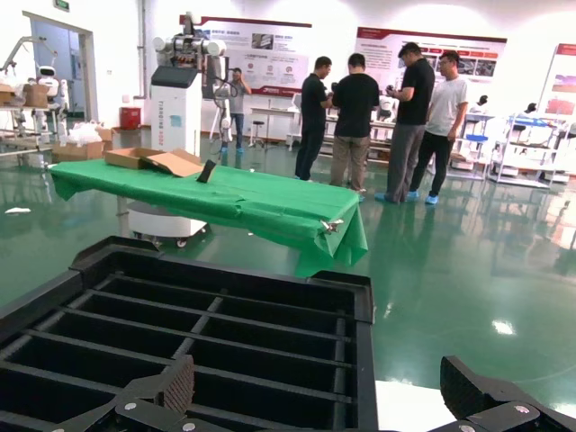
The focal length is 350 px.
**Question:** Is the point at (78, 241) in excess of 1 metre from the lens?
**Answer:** yes

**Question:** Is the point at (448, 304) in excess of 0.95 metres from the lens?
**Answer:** yes

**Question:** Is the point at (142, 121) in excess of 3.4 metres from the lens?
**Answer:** yes

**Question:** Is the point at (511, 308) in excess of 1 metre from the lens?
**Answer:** yes

